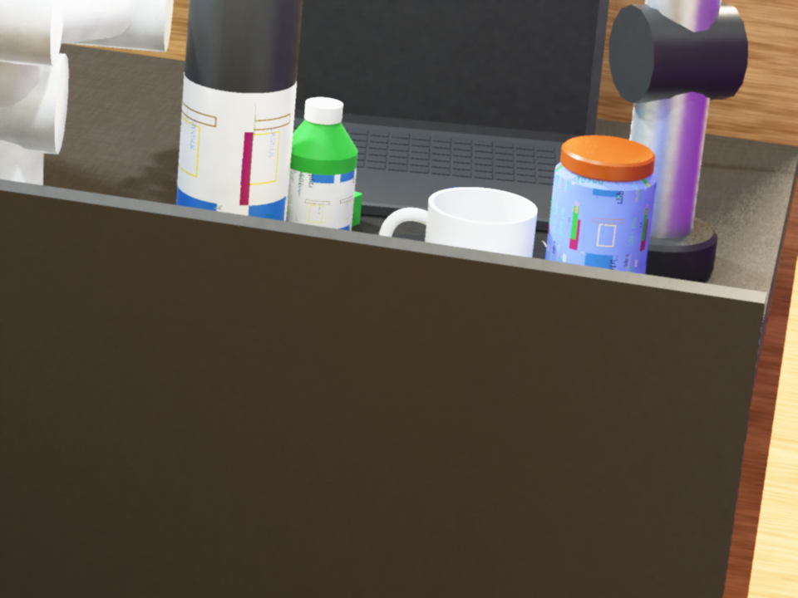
<question>Could you work out the distance between the bottle located at <322, 169> and pixel <174, 84>? In meters, please. Round it. Digits only.</question>
<answer>0.5</answer>
<question>Please tell me whether the bottle located at <322, 169> or pixel <68, 46> is farther from the camera.</question>
<answer>pixel <68, 46></answer>
<question>Distance of the jar located at <603, 203> from the lens? In meters, please. Round it. Digits only.</question>
<answer>2.1</answer>
<question>What's the extra depth of pixel <25, 117> beyond pixel <227, 296>? In meters, please. Round it. Digits only.</question>
<answer>0.3</answer>
<question>How far are the jar located at <603, 203> and pixel <68, 46> from each other? In meters, please. Round it. Digits only.</question>
<answer>0.8</answer>
